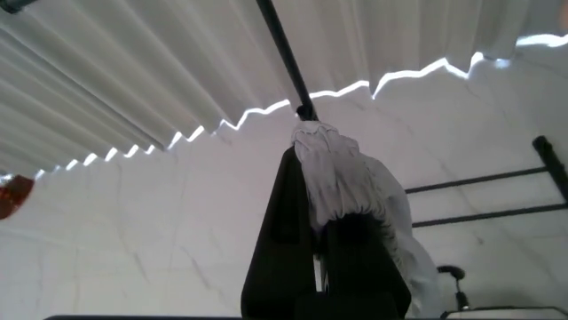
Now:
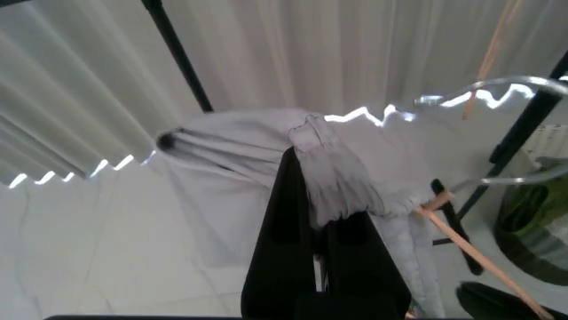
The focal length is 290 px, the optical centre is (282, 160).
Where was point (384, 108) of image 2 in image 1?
[471, 56]
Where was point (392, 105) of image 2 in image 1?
[480, 52]
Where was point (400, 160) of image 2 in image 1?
[491, 116]
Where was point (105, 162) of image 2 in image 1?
[179, 134]
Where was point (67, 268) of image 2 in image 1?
[158, 229]
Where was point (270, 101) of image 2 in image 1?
[337, 61]
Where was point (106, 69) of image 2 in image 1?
[176, 42]
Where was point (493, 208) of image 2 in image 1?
out of view
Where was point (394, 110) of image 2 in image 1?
[482, 58]
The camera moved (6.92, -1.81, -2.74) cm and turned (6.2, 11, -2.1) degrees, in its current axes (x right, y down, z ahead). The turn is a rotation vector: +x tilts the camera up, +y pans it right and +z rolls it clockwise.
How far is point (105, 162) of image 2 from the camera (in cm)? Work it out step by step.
In image 1: (179, 134)
Lens distortion: small
Without the rotation = (179, 134) rotated by (-6.2, -11, 2.1) degrees = (112, 159)
Disparity in x = 112 - 105 = 7 px, too small to triangulate
Depth by eye ~ 172.5 cm
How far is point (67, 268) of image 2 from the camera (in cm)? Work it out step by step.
In image 1: (158, 229)
Lens distortion: small
Without the rotation = (158, 229) rotated by (-6.2, -11, 2.1) degrees = (76, 267)
Disparity in x = 76 - 67 = 9 px, too small to triangulate
Depth by eye ~ 142.5 cm
